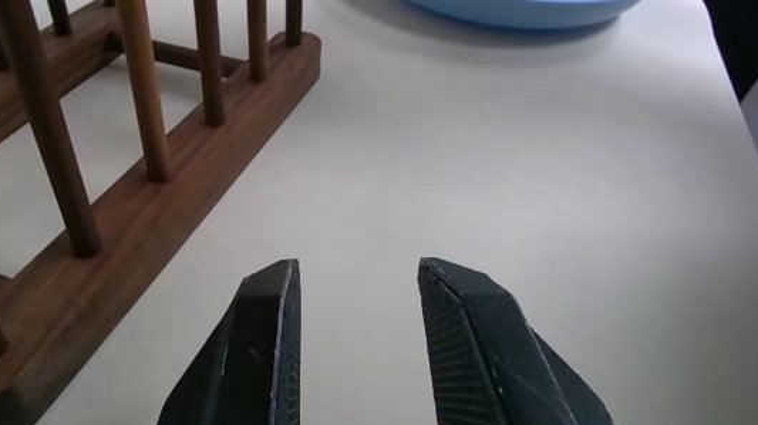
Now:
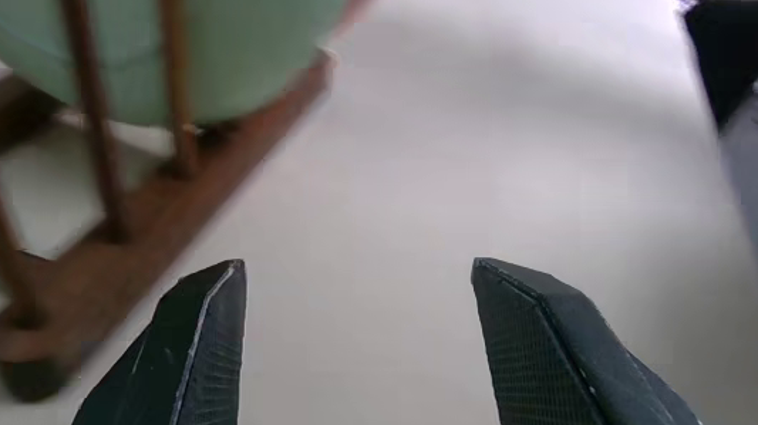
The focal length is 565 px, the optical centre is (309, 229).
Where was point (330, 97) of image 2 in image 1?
[315, 85]
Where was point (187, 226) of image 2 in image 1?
[162, 234]
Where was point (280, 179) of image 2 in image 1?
[265, 176]
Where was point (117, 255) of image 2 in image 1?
[84, 270]
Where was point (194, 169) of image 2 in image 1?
[169, 169]
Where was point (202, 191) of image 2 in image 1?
[178, 194]
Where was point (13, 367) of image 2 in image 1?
out of view
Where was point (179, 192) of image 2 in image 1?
[153, 197]
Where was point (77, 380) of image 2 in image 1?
[45, 412]
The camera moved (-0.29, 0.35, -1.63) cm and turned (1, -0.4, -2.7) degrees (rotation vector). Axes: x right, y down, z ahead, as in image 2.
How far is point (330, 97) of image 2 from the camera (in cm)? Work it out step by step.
In image 1: (315, 85)
Lens distortion: small
Without the rotation = (315, 85) rotated by (-1, 0.4, 2.7) degrees = (325, 96)
Parallax in x = 325 − 330 = -5 px, too small to triangulate
Estimated depth ≈ 29.3 cm
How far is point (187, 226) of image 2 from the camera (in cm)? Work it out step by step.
In image 1: (162, 234)
Lens distortion: small
Without the rotation = (162, 234) rotated by (-1, 0.4, 2.7) degrees = (166, 237)
Parallax in x = 166 − 187 = -21 px
Pixels from centre = 166 − 309 = -143 px
Depth = (focal length × move right − pixels from centre × move ahead) ÷ parallax = (565 × (-0.29) − (-143) × (-1.63)) ÷ (-21) = (-163.85 − 233.09) ÷ (-21) = -396.94 ÷ (-21) = 18.9 cm
